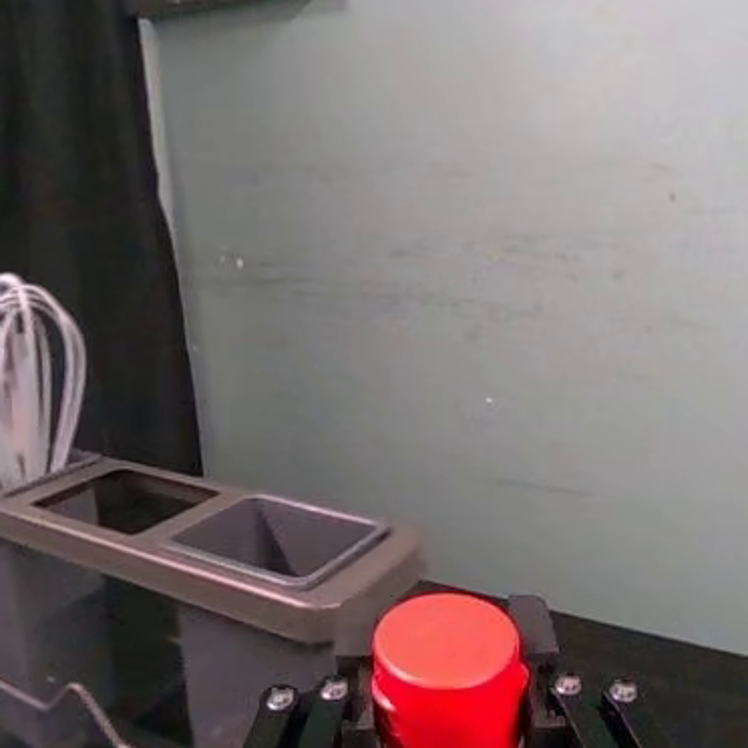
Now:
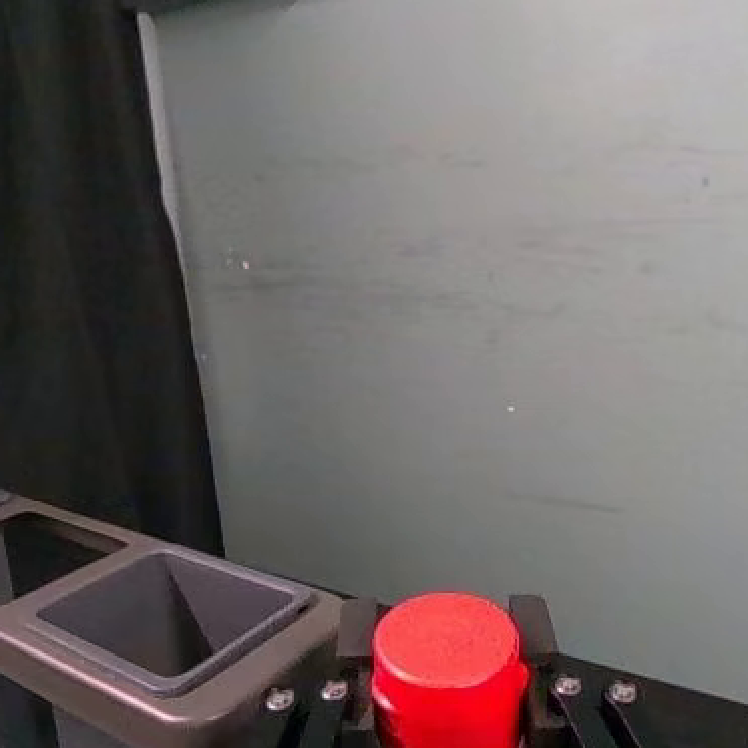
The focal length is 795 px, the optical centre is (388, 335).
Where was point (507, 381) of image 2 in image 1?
[488, 374]
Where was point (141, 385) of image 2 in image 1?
[135, 374]
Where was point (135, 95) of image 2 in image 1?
[136, 97]
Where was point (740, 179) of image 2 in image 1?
[703, 196]
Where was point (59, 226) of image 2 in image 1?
[60, 220]
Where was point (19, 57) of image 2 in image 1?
[26, 57]
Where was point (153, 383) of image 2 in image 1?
[147, 373]
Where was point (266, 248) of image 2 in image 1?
[260, 246]
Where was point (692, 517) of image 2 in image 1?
[654, 500]
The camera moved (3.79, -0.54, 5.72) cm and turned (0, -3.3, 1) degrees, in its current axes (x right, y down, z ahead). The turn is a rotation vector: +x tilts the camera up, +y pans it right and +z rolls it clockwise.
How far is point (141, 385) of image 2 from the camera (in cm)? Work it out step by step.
In image 1: (135, 374)
Lens distortion: small
Without the rotation = (135, 374) rotated by (0, 3.3, -1) degrees = (185, 377)
Parallax in x = 185 - 141 = 44 px
Pixels from centre = 185 - 388 = -203 px
Depth = (focal length · move right - pixels from centre · move ahead) / parallax = (795 · 3.79 - (-203) · 5.72) / 44 = (3013.05 - (-1161.16)) / 44 = 4174.21 / 44 = 94.9 cm
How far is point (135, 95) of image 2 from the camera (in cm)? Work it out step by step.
In image 1: (136, 97)
Lens distortion: small
Without the rotation = (136, 97) rotated by (0, 3.3, -1) degrees = (182, 105)
Parallax in x = 182 - 135 = 47 px
Pixels from centre = 182 - 388 = -206 px
Depth = (focal length · move right - pixels from centre · move ahead) / parallax = (795 · 3.79 - (-206) · 5.72) / 47 = (3013.05 - (-1178.32)) / 47 = 4191.37 / 47 = 89.2 cm
